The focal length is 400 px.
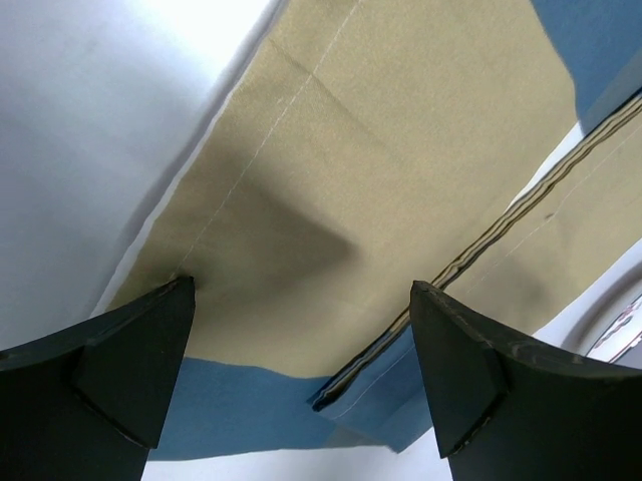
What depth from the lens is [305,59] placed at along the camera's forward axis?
0.407ft

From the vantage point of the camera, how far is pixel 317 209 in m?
0.161

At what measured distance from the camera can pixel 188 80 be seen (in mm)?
112

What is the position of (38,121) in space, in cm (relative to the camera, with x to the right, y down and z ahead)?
(-7.1, -3.2, 10.1)

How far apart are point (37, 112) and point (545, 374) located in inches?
4.97

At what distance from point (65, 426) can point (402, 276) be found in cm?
17.2

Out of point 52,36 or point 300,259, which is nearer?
point 52,36

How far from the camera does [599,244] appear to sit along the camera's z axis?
32.1 cm

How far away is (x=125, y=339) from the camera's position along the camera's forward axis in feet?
0.323

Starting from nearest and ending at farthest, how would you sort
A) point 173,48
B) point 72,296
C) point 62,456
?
point 62,456 → point 173,48 → point 72,296

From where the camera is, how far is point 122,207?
0.124 metres

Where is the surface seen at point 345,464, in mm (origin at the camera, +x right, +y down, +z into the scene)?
(28, 189, 335)

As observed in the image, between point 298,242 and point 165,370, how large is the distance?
0.235 ft

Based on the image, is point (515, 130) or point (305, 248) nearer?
point (305, 248)

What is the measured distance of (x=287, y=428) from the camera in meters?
0.249

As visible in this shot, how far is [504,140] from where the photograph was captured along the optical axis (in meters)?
0.191

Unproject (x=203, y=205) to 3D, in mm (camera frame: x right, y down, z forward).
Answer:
(-38, -13, 136)

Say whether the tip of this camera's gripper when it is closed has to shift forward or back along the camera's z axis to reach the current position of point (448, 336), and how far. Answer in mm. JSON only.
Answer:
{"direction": "back", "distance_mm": 45}

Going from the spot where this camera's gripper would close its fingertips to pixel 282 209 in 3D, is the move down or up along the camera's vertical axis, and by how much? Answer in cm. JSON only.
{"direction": "up", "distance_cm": 3.0}

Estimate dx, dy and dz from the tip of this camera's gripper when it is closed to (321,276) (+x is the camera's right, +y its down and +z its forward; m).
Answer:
(0.009, -0.002, 0.035)

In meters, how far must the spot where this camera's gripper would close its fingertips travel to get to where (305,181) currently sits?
0.041

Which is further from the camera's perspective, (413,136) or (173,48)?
(413,136)

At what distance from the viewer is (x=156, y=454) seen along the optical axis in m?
0.200

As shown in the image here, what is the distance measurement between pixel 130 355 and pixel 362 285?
12.6 centimetres

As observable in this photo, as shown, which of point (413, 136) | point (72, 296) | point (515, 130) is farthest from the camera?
point (515, 130)

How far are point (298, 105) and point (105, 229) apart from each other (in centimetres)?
7.4

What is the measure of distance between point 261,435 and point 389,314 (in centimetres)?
10.8
